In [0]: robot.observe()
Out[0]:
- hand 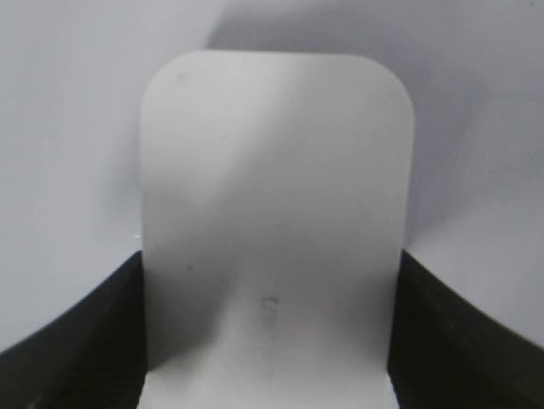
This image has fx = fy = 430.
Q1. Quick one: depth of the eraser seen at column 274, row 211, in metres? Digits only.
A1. 0.098

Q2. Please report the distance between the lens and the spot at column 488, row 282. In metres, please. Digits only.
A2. 0.154

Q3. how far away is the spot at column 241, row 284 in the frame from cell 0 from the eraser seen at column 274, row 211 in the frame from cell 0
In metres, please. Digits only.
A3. 0.019

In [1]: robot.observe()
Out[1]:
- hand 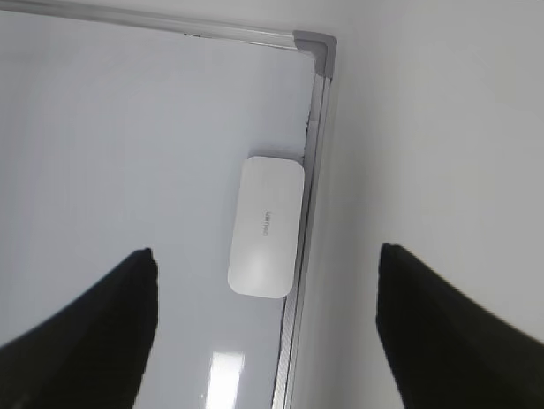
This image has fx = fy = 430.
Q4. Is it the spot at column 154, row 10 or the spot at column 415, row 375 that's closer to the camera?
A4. spot at column 415, row 375

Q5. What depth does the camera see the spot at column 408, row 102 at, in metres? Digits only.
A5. 0.451

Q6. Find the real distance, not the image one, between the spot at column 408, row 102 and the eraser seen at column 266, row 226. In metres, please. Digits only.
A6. 0.196

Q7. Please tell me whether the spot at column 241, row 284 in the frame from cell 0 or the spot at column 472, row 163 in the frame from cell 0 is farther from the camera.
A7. spot at column 472, row 163 in the frame from cell 0

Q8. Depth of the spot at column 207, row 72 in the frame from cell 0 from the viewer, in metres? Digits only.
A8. 0.094

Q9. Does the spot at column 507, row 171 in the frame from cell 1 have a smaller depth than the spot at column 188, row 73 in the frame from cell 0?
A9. no

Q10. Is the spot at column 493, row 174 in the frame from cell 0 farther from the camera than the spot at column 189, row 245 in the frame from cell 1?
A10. no

